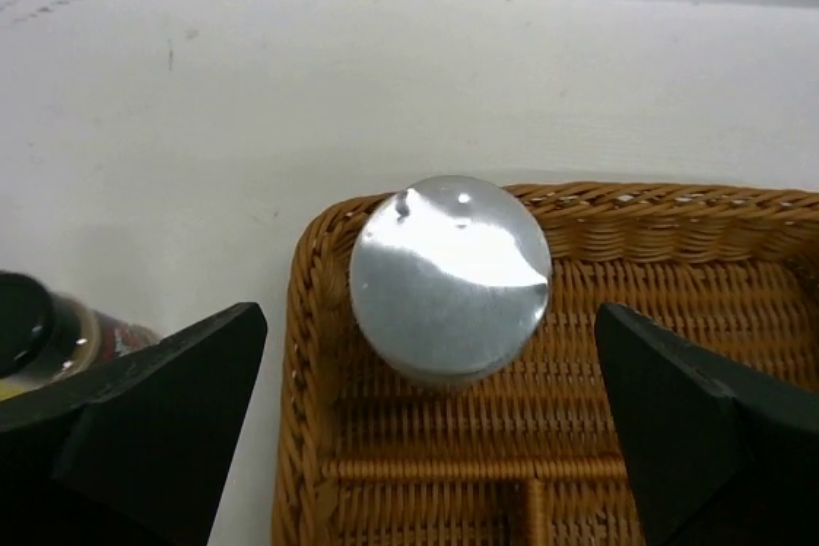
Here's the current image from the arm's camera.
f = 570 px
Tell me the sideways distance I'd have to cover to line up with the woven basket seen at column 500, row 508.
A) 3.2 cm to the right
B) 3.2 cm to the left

A

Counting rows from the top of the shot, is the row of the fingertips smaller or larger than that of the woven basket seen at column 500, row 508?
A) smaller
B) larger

A

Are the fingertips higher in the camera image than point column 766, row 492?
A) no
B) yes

B

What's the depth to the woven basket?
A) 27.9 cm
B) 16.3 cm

A

